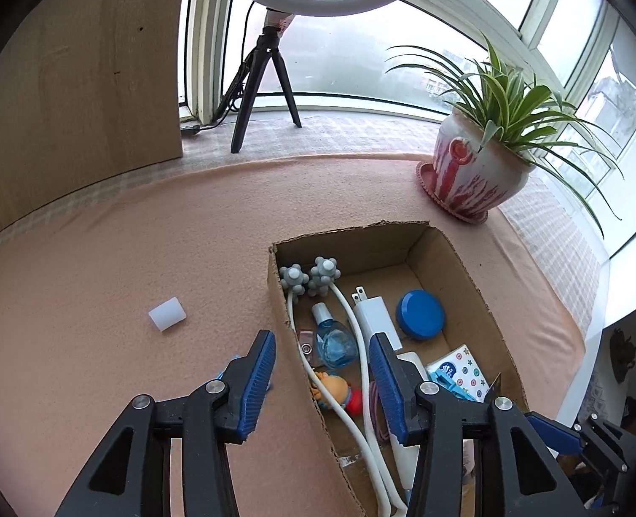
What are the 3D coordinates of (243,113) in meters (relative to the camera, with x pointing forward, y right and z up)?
(0.320, -0.107, 0.208)

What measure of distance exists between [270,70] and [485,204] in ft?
1.48

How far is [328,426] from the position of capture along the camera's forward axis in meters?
0.17

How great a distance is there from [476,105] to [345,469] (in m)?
0.44

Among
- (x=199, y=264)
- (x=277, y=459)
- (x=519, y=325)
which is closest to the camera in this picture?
(x=277, y=459)

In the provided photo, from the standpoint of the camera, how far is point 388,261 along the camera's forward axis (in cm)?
26.9

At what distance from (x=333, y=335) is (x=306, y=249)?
0.07 metres

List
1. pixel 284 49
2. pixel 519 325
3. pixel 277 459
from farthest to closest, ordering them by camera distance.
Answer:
pixel 284 49
pixel 519 325
pixel 277 459

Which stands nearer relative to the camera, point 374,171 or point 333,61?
point 374,171

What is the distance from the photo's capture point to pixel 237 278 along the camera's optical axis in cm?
23.7

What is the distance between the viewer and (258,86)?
30.4 centimetres

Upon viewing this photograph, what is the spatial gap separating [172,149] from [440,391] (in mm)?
402

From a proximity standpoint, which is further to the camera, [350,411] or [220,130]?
[220,130]

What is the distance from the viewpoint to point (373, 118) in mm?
531

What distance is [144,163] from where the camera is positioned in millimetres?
299

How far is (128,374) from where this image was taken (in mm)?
160

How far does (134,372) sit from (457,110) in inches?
18.93

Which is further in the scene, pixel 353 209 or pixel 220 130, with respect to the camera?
pixel 220 130

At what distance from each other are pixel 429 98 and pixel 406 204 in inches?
19.75

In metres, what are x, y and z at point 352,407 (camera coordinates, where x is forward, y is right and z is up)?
(0.175, 0.026, -0.114)

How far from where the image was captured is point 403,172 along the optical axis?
1.332 ft

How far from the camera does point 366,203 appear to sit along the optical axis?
1.103 ft

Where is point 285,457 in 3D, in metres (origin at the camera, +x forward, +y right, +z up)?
(0.155, -0.026, -0.152)
